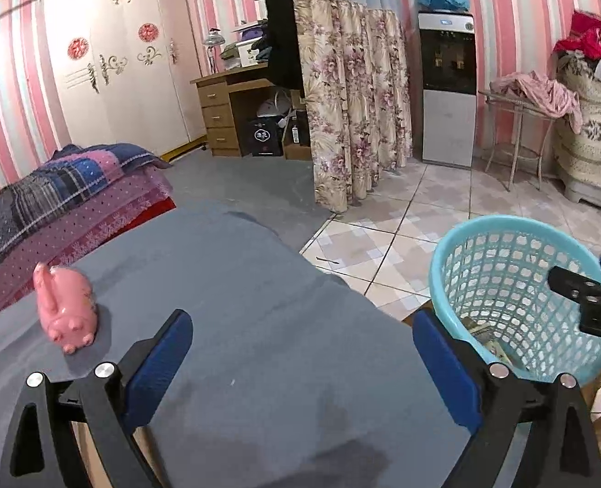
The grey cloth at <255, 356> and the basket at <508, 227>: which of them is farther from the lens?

the basket

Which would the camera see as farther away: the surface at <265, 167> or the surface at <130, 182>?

the surface at <265, 167>

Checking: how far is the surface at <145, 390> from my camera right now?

2.7 inches

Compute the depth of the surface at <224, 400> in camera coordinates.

7.5 inches

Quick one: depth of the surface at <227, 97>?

77.8 inches

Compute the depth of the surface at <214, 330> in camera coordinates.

9.7 inches

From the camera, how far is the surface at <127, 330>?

9.9 inches

